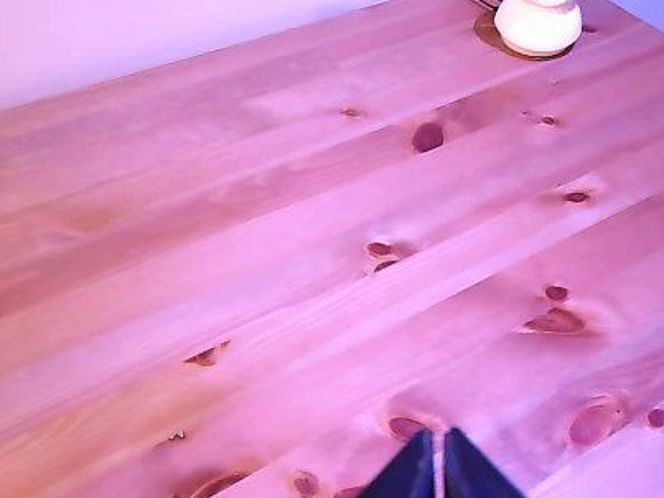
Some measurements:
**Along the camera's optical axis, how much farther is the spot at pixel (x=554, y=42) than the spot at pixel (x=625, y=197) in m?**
Roughly 0.132m farther from the camera.

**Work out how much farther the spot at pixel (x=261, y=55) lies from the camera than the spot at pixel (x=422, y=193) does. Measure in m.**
0.154m behind.

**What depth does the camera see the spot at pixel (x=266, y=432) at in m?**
It's roughly 0.436m from the lens.

